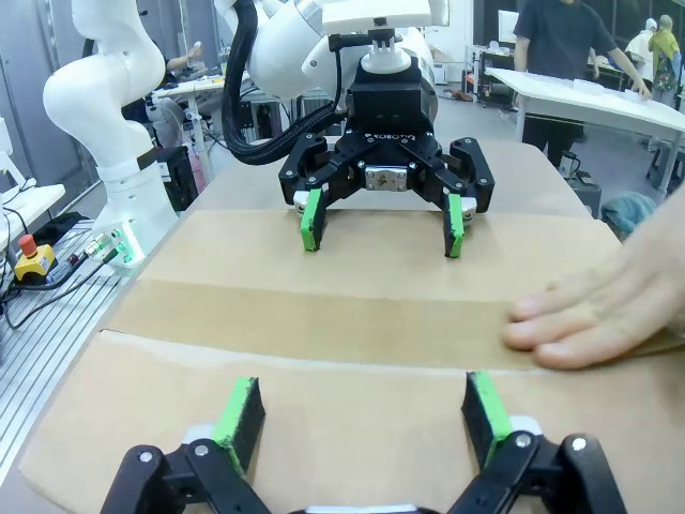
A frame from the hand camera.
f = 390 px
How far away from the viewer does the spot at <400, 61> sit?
22.4 centimeters.
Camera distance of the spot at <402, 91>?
22.5 centimeters.
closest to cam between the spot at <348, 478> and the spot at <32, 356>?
The spot at <348, 478>.
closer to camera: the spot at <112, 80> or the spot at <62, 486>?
The spot at <62, 486>.
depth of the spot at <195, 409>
14.9 centimeters.
